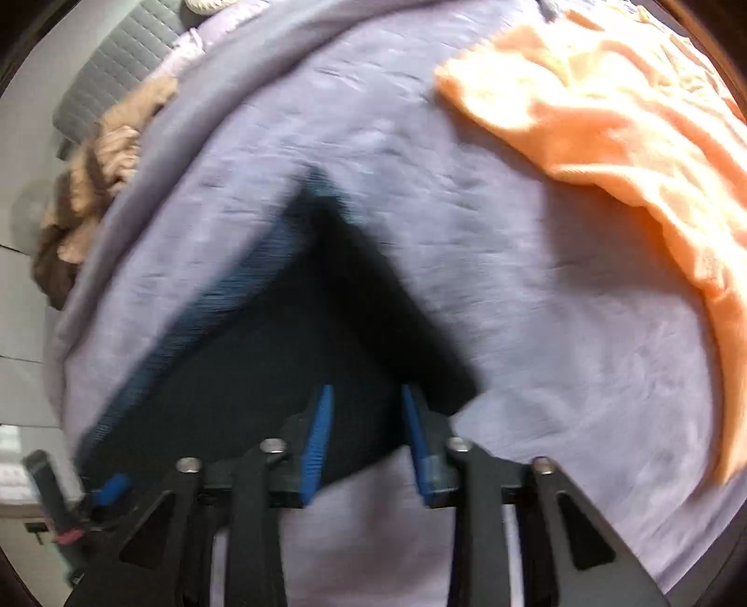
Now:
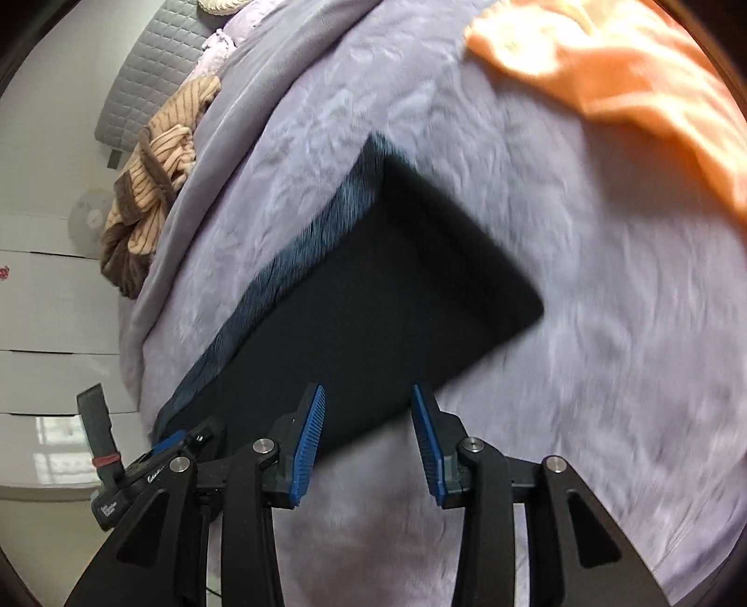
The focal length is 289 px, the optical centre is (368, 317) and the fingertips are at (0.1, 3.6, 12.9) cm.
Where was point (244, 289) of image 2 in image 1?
[167, 322]
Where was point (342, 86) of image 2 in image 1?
[295, 112]
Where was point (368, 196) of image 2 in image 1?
[302, 241]
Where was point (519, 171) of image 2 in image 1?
[469, 231]
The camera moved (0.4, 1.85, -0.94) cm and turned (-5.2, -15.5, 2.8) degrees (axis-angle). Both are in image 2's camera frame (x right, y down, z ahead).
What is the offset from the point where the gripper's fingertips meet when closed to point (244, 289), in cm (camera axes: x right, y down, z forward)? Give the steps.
In image 1: (167, 322)
Lens distortion: too large to triangulate
Estimated depth ≈ 26.2 cm
Right of the camera ≈ -12.0 cm
Down from the camera ≈ -2.7 cm
Offset = (right, down, depth) - fingertips = (-12.0, -2.7, 26.2) - (0.1, 3.6, 12.9) = (-12.1, -6.3, 13.3) cm
Between the fingers? no
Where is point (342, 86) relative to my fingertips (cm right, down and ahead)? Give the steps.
In image 1: (295, 112)
Lens distortion: too large to triangulate
Estimated depth ≈ 19.4 cm
Right of the camera ≈ -2.3 cm
Down from the camera ≈ -20.5 cm
Offset = (right, down, depth) - fingertips = (-2.3, -20.5, 19.4) - (0.1, 3.6, 12.9) = (-2.4, -24.1, 6.5) cm
Between the fingers? no
